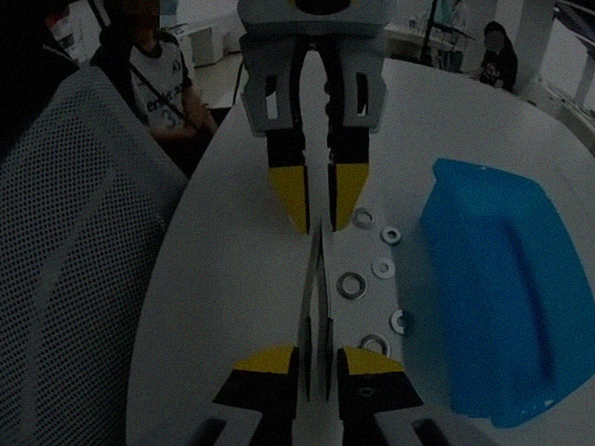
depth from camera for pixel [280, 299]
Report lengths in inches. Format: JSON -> {"result_in": 5.7}
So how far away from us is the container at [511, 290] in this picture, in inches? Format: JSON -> {"result_in": 5.2}
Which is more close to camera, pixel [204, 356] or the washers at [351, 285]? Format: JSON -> {"result": "pixel [204, 356]"}
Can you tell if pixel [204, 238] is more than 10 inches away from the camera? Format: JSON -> {"result": false}
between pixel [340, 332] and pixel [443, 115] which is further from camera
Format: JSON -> {"result": "pixel [443, 115]"}
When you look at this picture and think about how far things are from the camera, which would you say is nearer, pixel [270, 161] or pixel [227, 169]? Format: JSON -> {"result": "pixel [270, 161]"}
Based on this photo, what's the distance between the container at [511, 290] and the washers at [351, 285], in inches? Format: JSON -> {"result_in": 5.2}
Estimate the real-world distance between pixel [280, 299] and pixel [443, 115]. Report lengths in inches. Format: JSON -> {"result_in": 14.2}
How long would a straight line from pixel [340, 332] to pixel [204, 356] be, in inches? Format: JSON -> {"result_in": 3.2}
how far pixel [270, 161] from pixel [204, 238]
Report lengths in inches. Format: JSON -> {"result_in": 3.1}
